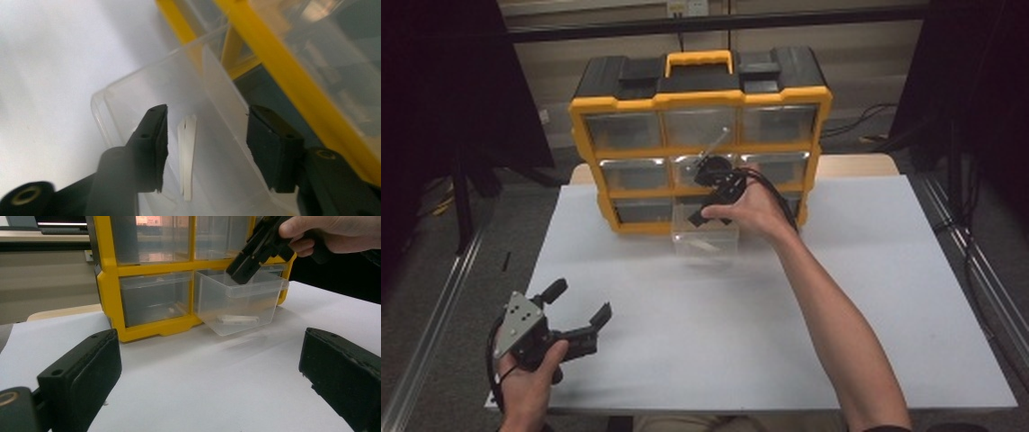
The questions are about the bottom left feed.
**Compare the depth of the spot at pixel 255,241 and the spot at pixel 239,416; which is closer to the camera? Tell me briefly.**
Closer: the spot at pixel 239,416

**I need to know: is the pale strip at 238,318 over 0.5 m from the camera? (yes/no)**
no

**Does the spot at pixel 184,309 lie farther from the camera than the spot at pixel 285,354? (yes/no)**
yes

